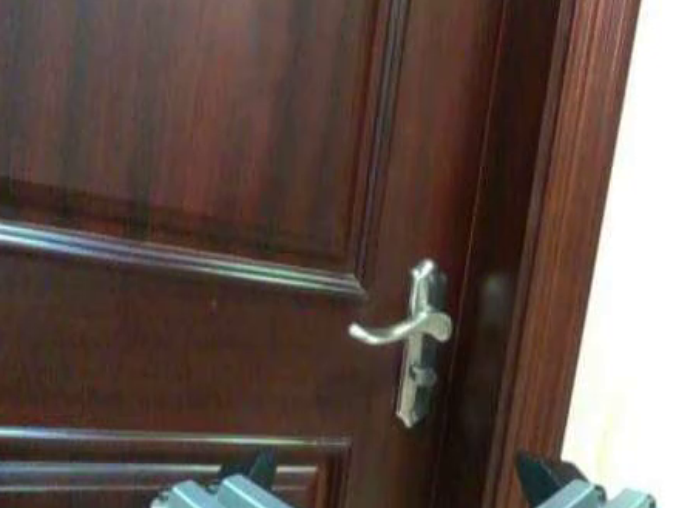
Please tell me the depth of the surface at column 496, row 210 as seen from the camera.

0.501 meters

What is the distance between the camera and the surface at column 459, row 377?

0.525 meters

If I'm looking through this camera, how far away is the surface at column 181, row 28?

0.446 meters

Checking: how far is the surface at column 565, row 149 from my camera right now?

0.449 meters

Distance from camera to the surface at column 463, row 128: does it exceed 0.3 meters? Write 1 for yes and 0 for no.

1

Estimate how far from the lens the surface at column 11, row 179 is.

0.422 meters

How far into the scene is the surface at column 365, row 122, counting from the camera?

0.500 meters

